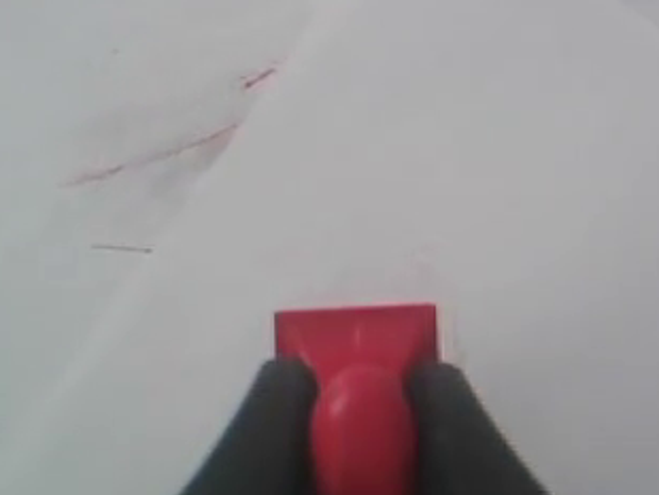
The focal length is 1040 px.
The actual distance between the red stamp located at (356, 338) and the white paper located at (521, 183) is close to eight centimetres.
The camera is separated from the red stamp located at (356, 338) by twelve centimetres.
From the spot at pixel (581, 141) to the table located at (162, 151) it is eight centimetres.
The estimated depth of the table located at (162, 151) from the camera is twenty centimetres.
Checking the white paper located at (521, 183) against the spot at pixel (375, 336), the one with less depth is the spot at pixel (375, 336).
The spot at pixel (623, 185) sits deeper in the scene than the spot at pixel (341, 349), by seven centimetres.
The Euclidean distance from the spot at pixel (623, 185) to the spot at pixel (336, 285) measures six centimetres.
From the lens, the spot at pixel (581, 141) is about nineteen centimetres away.
